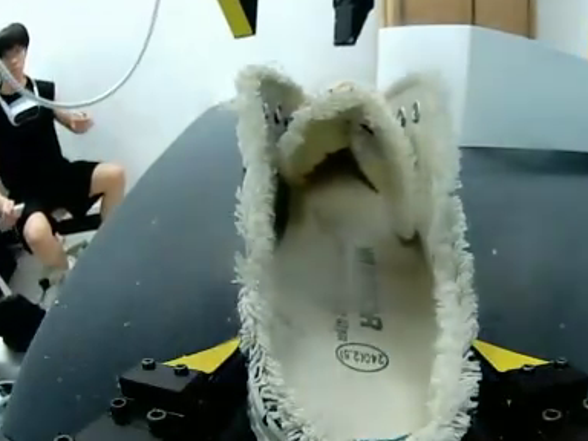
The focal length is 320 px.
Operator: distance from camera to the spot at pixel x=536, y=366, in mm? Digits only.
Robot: 63
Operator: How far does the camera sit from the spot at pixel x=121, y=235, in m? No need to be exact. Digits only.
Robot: 0.23
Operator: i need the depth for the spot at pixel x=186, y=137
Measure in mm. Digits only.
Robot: 443
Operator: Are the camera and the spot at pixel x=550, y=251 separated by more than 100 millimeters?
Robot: yes
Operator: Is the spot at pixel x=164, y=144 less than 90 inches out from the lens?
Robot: yes
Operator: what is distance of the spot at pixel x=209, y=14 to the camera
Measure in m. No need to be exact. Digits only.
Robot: 1.25
